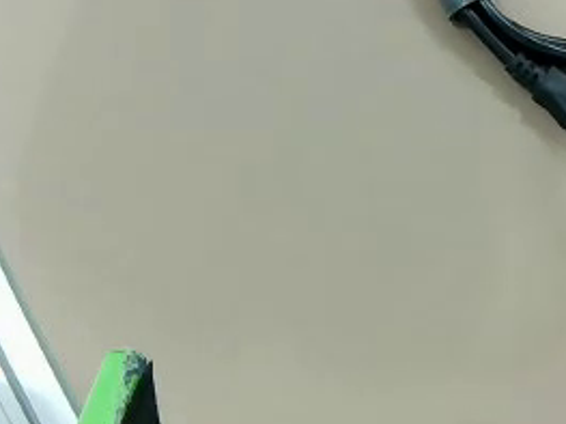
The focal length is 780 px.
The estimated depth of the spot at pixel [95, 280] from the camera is 32.2 centimetres.
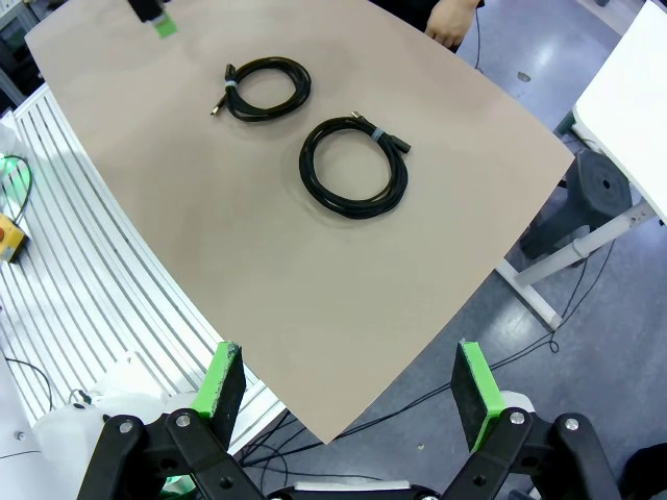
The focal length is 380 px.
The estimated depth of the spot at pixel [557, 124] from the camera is 166.5 centimetres.
